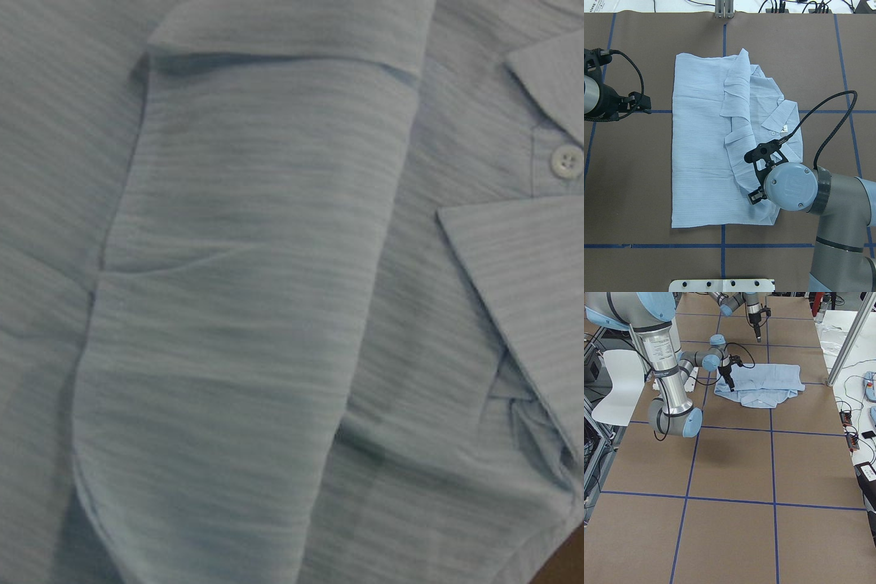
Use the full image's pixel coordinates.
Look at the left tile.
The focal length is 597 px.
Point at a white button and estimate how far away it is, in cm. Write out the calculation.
Location: (563, 157)
Endpoints: (568, 145), (568, 178)
Size in pixels = 178 - 145 = 33 px
Actual size ~ 1.3 cm
Distance from the camera = focal length * actual size / size in pixels = 597 * 1.3 / 33 = 23.5 cm
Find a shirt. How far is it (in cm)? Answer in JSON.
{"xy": [242, 325], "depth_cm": 18.4}
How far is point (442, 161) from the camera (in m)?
0.212
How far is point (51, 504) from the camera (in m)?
0.172
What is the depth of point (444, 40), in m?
0.218
